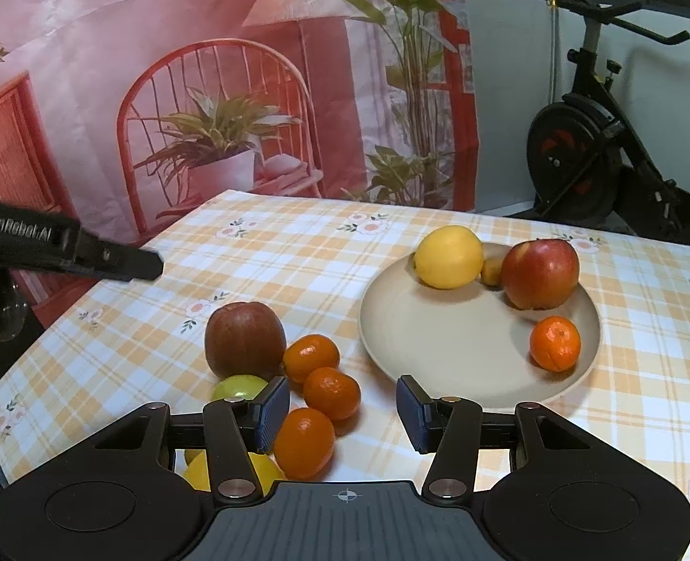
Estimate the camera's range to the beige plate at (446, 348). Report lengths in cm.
26.4 centimetres.
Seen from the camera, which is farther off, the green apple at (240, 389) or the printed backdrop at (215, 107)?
The printed backdrop.
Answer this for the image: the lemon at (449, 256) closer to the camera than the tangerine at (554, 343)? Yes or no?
No.
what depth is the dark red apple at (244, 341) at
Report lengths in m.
0.235 metres.
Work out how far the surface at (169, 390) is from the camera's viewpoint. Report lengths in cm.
27.1 centimetres.
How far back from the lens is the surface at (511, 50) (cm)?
111.7 centimetres.
